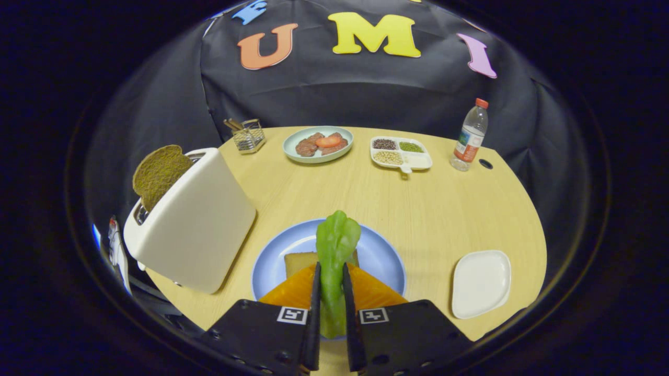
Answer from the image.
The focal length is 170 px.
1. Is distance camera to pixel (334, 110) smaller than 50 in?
Yep.
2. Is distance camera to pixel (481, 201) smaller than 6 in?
Nope.
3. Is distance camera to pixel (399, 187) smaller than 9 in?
Nope.
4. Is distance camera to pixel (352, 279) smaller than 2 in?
Nope.
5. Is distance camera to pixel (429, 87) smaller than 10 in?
Nope.
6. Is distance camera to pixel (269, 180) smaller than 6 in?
Nope.
